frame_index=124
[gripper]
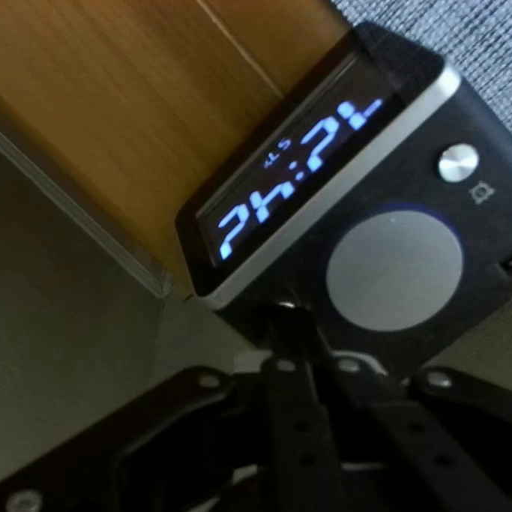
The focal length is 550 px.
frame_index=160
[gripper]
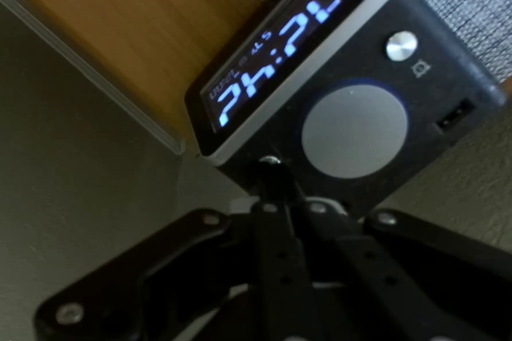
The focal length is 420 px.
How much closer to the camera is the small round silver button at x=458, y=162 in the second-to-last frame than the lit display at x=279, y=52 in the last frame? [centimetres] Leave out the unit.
2.3
